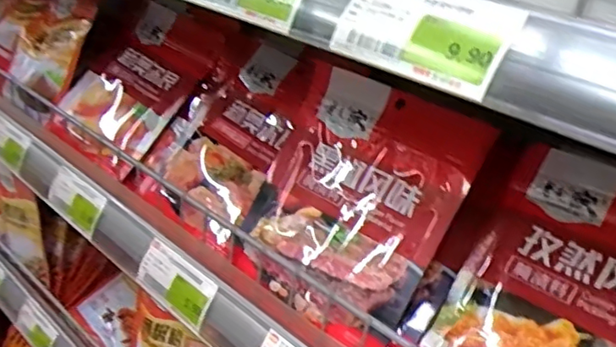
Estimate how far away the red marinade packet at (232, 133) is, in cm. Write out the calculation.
Opposite edges: (297, 50), (174, 221)
Physical span ≈ 17.4 cm
Apparent span = √((297 − 174)² + (221 − 50)²) = 211 px
Focal length ≈ 590 px
Depth = focal length × physical span / apparent span = 590 × 17.4 / 211 = 48.7 cm
